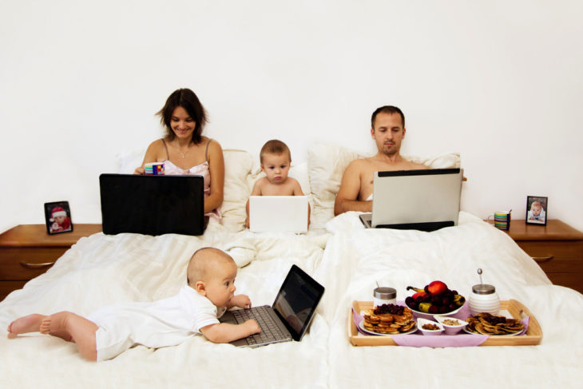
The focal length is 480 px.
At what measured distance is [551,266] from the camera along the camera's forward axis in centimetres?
246

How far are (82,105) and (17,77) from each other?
1.26 ft

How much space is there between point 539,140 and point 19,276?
294cm

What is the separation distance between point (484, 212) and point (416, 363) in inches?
80.4

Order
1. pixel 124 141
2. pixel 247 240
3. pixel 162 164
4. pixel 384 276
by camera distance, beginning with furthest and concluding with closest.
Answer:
pixel 124 141 → pixel 162 164 → pixel 247 240 → pixel 384 276

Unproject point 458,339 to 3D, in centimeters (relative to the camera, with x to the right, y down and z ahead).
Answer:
(37, 32, 106)

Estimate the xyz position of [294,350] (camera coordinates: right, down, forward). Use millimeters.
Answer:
(6, 362, 1106)

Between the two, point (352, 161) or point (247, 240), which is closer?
point (247, 240)

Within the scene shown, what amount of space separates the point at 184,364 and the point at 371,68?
2.12 metres

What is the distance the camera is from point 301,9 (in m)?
2.66

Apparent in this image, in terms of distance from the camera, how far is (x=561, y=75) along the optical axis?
272 cm

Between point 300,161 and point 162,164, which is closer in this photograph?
point 162,164

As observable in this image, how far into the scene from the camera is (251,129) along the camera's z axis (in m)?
2.75

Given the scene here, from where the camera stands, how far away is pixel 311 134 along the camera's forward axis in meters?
2.75

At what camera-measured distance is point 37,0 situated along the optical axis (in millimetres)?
2629

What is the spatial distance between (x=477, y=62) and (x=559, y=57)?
463 mm

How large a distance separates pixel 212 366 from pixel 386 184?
1028mm

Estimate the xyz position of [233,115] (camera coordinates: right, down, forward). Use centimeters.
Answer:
(-33, -45, 274)

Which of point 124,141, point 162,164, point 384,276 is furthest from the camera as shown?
point 124,141

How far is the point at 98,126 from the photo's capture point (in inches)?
107

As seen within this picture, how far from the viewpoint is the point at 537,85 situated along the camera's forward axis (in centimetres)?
274

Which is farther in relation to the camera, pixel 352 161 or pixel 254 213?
pixel 352 161

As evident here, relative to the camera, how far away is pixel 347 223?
206 cm
